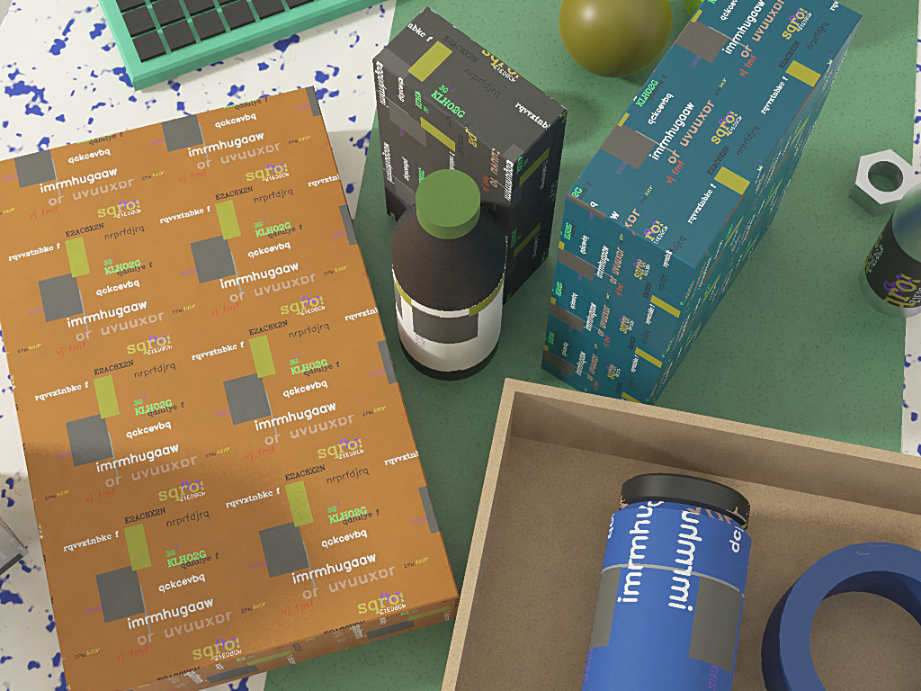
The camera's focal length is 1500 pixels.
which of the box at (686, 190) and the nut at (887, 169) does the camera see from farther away the nut
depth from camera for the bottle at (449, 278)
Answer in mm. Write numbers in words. seven hundred twenty-three millimetres
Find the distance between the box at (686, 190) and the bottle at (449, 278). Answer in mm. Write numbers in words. one hundred thirty-three millimetres
